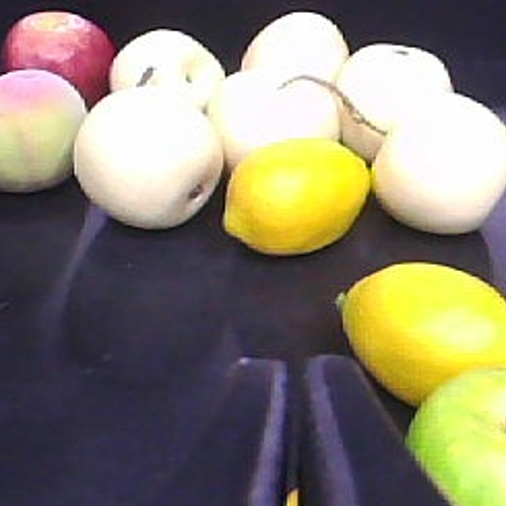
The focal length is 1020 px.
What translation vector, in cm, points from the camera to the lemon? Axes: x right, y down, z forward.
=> (0.3, 0.5, 55.9)
